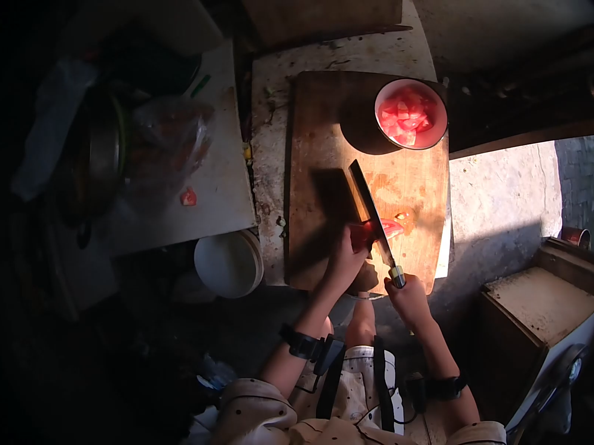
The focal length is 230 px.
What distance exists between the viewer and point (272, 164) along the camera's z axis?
48.5 centimetres

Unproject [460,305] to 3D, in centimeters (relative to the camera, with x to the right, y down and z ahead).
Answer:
(111.4, 57.9, 120.1)

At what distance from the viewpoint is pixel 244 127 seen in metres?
0.49

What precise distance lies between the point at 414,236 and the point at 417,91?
301mm

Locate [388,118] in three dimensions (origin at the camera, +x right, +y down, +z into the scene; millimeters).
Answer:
(160, -191, 359)

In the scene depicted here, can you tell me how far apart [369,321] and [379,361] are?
0.24 meters

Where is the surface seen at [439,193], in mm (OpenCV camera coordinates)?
(301, -65, 416)

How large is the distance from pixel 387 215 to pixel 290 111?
302 millimetres

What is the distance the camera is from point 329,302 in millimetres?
342

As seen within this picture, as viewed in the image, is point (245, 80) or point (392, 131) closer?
point (392, 131)

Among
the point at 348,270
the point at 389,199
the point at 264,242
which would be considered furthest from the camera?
the point at 264,242

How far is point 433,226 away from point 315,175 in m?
0.28

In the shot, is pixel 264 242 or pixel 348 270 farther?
pixel 264 242

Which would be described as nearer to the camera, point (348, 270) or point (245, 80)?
point (348, 270)

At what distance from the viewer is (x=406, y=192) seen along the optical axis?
0.43 m

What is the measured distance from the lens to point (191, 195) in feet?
1.55

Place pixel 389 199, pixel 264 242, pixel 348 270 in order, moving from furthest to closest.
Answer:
1. pixel 264 242
2. pixel 389 199
3. pixel 348 270

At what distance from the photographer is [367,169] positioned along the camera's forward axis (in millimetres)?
433

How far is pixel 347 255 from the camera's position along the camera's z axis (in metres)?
0.37

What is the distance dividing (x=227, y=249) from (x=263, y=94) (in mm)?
1030

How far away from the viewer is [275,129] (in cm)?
47.1

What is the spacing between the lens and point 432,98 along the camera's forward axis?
1.062 feet

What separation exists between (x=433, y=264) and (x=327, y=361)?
1.042ft
